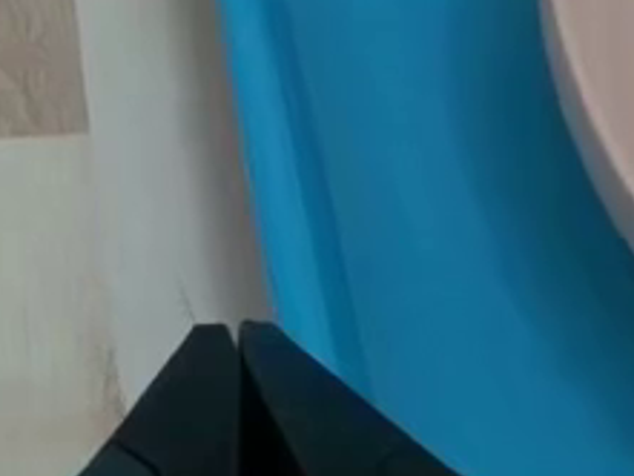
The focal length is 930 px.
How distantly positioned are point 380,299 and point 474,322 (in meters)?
0.02

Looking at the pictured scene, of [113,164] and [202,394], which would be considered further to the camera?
[113,164]

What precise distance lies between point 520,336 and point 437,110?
5.8 centimetres

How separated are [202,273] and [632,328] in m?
0.10

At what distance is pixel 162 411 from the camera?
0.08m

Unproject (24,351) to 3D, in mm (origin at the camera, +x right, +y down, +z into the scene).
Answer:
(-61, 24, 188)

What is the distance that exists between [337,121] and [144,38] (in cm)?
5.1

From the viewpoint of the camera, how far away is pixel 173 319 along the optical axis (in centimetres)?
19.9

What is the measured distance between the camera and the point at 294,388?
3.43 inches

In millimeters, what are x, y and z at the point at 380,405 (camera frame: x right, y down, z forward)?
(12, 35, 202)

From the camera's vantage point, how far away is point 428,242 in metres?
0.22

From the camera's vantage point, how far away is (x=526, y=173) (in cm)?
23.4

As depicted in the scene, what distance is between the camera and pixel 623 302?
0.23m

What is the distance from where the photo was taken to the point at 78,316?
0.636 ft

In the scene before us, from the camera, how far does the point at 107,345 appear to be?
0.632ft

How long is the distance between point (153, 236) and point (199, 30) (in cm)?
5.8

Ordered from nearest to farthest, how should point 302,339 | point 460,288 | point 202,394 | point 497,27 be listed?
point 202,394 → point 302,339 → point 460,288 → point 497,27

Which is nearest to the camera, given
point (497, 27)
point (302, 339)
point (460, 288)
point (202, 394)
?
point (202, 394)

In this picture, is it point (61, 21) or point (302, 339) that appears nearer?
point (302, 339)

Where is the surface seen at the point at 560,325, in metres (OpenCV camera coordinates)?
(0.052, 0.019, 0.220)

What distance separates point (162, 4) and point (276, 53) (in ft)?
0.13

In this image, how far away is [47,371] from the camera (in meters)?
0.19
